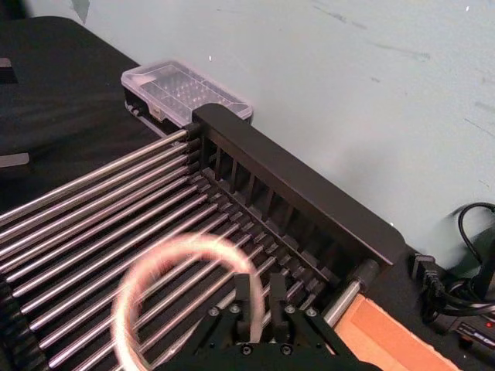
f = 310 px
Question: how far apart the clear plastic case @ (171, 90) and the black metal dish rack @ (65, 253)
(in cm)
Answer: 22.3 cm.

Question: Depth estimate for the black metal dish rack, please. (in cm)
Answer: 26.4 cm.

